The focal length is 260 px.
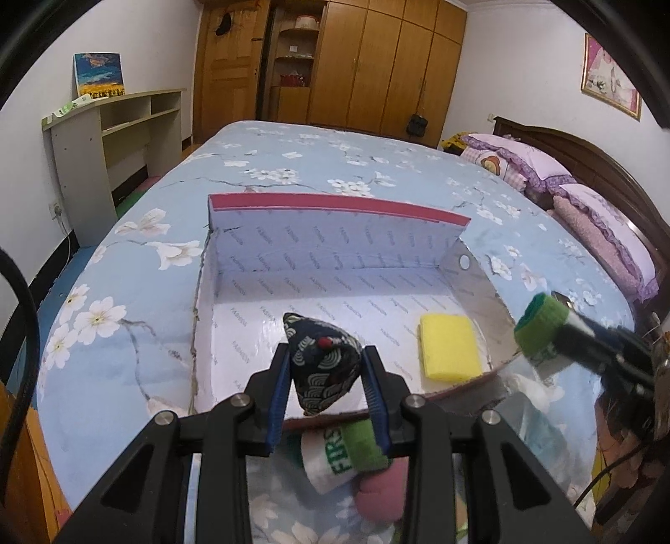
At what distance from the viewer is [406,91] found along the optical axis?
214.8 cm

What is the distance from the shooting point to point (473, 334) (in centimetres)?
22.0

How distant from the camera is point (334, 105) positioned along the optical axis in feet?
7.344

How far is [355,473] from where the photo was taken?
11.9 centimetres

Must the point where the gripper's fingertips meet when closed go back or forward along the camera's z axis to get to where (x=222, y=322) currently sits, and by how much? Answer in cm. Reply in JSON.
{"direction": "forward", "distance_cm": 8.2}

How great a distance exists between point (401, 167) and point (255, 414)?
2.741ft

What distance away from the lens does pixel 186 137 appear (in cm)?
247.5

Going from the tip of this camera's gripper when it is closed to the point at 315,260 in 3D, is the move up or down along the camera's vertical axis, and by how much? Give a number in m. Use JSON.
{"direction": "up", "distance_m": 0.063}

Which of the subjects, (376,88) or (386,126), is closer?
(376,88)

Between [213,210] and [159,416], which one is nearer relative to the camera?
[159,416]

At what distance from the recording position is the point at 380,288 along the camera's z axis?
275mm

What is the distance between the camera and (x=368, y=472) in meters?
0.125

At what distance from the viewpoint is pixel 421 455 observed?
0.054 m

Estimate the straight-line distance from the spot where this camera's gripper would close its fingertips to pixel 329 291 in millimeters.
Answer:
133

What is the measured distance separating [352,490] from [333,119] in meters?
2.953

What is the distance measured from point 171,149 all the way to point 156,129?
0.232 m

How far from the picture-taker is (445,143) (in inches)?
75.74

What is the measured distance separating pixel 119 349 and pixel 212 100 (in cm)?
337.9

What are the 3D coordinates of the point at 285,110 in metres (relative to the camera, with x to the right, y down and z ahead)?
(-0.425, -1.953, 2.350)

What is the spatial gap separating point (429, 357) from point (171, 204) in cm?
41.7

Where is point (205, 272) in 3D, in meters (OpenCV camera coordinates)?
(-0.096, -0.011, 0.192)

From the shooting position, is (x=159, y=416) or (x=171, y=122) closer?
(x=159, y=416)

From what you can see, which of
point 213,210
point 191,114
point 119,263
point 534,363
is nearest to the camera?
point 534,363

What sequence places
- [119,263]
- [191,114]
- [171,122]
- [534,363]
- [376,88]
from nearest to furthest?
[534,363]
[119,263]
[171,122]
[376,88]
[191,114]

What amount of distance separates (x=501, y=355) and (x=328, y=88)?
2.853 m

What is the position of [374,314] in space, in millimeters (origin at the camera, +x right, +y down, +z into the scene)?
(50, 27, 249)

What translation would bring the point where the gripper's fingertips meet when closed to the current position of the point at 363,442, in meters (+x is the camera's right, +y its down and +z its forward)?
(0.021, 0.050, -0.011)
